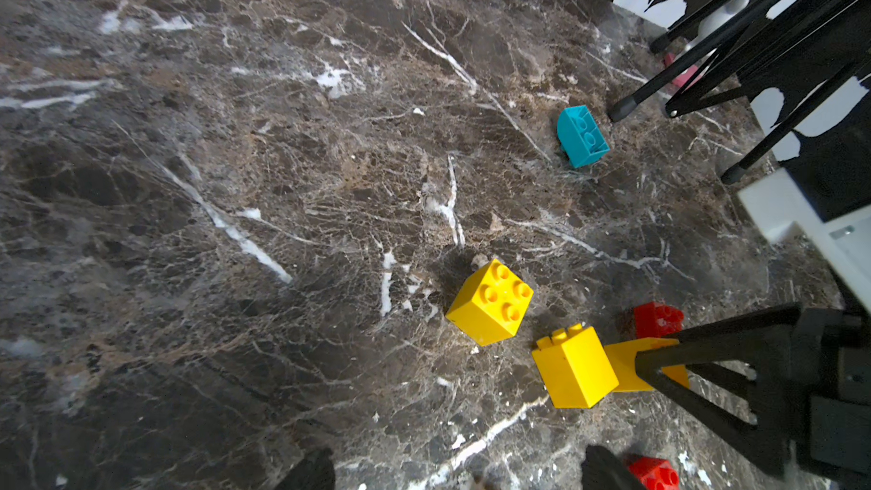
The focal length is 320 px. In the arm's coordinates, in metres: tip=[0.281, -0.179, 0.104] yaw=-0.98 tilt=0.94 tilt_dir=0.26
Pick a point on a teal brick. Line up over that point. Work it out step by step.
Teal brick: at (582, 136)
Where the gripper would land: (383, 443)
Gap right in the picture ≈ 0.159 m
Gap up in the picture ≈ 0.237 m
Picture right, in the arm's axes = (cos(yaw), sin(yaw)) = (cos(-0.98), sin(-0.98)) = (0.557, -0.830)
Picture up, in the arm's axes = (-sin(yaw), cos(yaw)) = (0.830, 0.557)
Move = gap right * picture right + gap up * picture up = 0.159 * (0.557, -0.830) + 0.237 * (0.830, 0.557) = (0.285, 0.000) m
New position = tip + move = (0.281, -0.179) + (0.285, 0.000) = (0.566, -0.179) m
Length of the move = sqrt(0.285^2 + 0.000^2) = 0.285 m
Already lined up (within 0.02 m)? 0.285 >= 0.02, so no
